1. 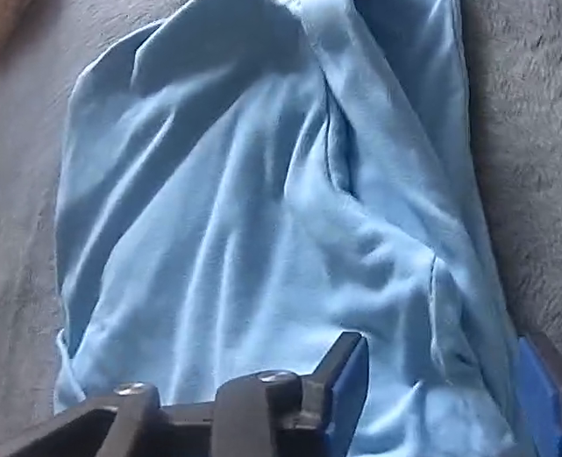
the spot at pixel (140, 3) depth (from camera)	459 mm
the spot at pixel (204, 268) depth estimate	308 mm
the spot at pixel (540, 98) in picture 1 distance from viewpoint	234 mm
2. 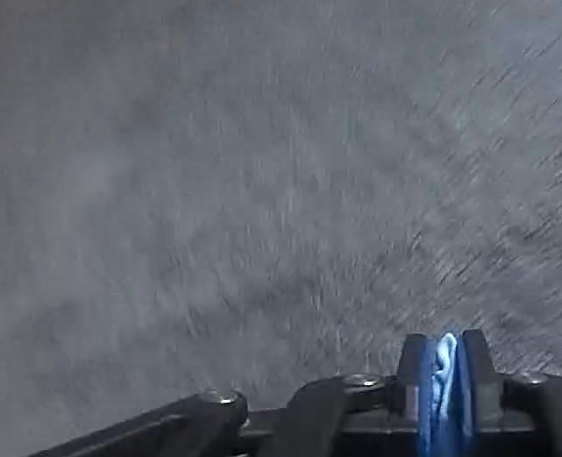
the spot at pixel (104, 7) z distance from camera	313 mm
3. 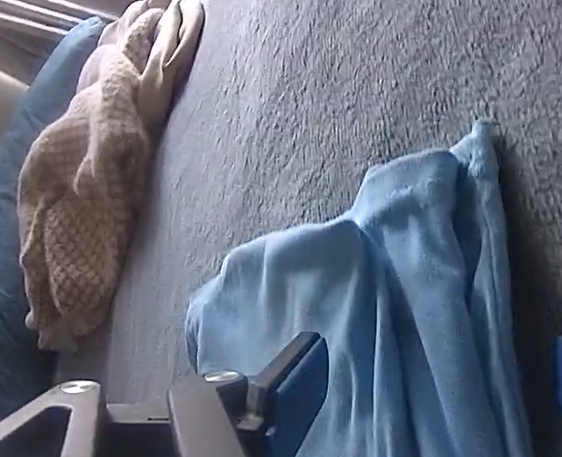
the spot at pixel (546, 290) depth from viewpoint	136 mm
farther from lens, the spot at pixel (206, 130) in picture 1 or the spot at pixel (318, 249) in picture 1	the spot at pixel (206, 130) in picture 1
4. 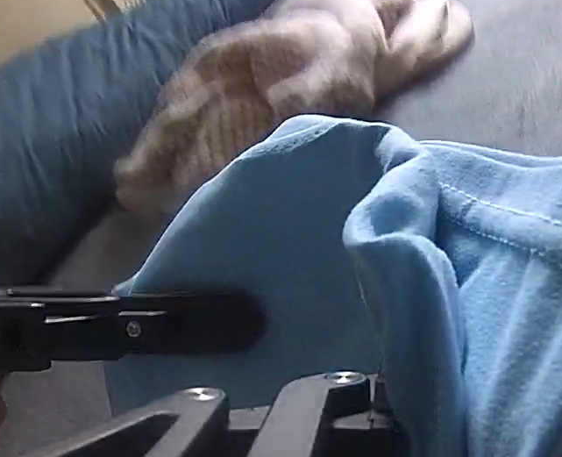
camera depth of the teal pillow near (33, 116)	1002 mm
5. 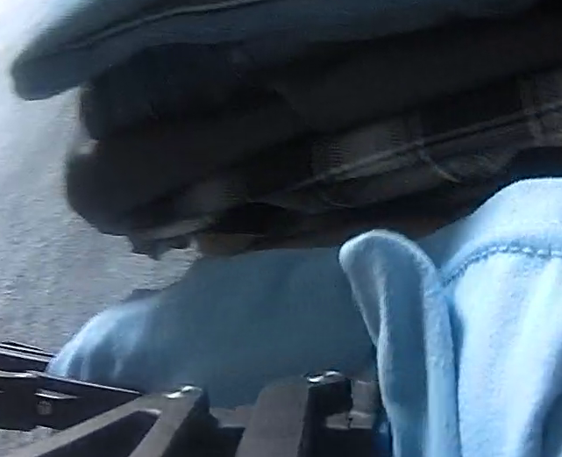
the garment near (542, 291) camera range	84 mm
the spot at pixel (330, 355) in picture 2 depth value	180 mm
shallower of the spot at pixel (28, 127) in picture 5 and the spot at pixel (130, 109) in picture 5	the spot at pixel (130, 109) in picture 5
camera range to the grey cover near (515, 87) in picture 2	187 mm
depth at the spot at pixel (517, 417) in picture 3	121 mm
